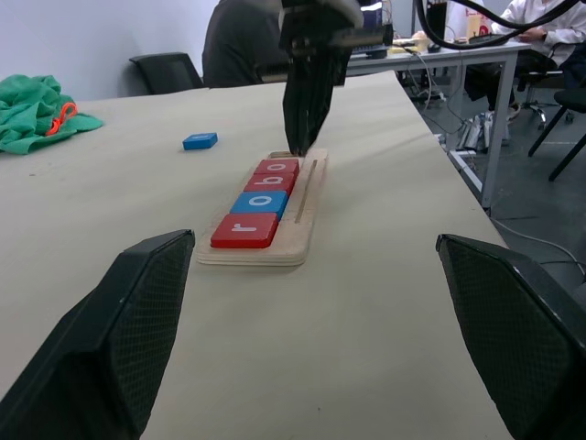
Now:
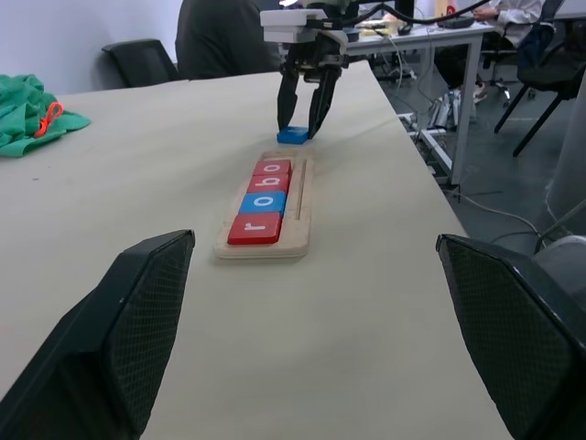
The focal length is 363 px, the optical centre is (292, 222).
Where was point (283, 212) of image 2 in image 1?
[281, 213]
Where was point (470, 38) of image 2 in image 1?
[504, 55]
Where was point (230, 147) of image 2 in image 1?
[237, 148]
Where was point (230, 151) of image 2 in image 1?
[236, 152]
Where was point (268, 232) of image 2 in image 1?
[260, 234]
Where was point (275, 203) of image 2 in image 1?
[273, 203]
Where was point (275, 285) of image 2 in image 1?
[259, 298]
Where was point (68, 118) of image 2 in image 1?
[81, 119]
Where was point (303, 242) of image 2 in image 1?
[301, 248]
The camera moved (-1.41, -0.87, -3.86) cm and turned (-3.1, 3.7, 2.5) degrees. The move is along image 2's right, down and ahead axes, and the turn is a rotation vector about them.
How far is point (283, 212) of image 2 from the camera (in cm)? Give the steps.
In image 1: (281, 213)
Lens distortion: small
With the camera's turn undone = (281, 213) rotated by (3.1, -3.7, -2.5) degrees = (257, 194)
Shift in x = 257 - 283 = -26 px
Pixels from centre = 257 - 292 = -35 px
Depth = (focal length * move right - pixels from centre * move ahead) / shift = (363 * (-1.41) - (-35) * (-3.86)) / (-26) = (-511.83 - 135.1) / (-26) = -646.93 / (-26) = 24.9 cm
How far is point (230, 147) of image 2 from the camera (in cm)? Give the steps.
In image 1: (237, 148)
Lens distortion: small
With the camera's turn undone = (237, 148) rotated by (3.1, -3.7, -2.5) degrees = (208, 129)
Shift in x = 208 - 230 = -22 px
Pixels from centre = 208 - 292 = -84 px
Depth = (focal length * move right - pixels from centre * move ahead) / shift = (363 * (-1.41) - (-84) * (-3.86)) / (-22) = (-511.83 - 324.24) / (-22) = -836.07 / (-22) = 38.0 cm
